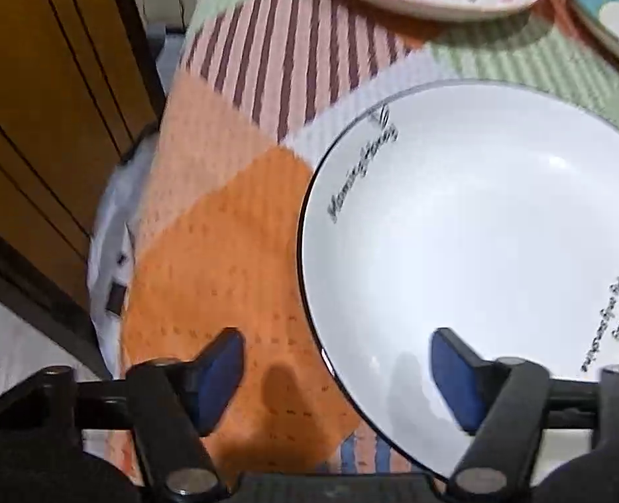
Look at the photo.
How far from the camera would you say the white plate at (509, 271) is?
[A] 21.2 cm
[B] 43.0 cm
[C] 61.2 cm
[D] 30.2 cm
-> A
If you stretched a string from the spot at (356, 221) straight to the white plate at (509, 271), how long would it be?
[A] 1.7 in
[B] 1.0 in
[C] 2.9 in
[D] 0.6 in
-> C
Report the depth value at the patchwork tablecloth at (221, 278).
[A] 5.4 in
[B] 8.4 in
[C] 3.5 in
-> B
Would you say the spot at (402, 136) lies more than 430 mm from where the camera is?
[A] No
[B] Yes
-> A
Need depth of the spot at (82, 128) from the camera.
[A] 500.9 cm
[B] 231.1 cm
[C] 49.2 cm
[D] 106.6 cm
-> C
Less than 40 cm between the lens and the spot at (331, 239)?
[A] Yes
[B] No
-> A
